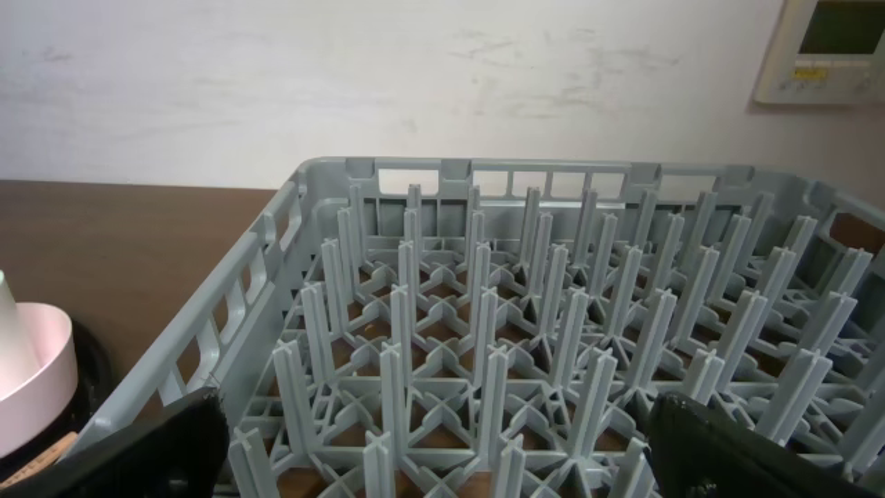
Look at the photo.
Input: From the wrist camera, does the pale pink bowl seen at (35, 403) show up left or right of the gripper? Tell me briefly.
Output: left
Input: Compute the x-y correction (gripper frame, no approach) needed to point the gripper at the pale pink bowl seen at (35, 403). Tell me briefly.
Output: It's 9.6 inches to the left and 4.9 inches down.
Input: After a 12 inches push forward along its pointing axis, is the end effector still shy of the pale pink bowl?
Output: No.
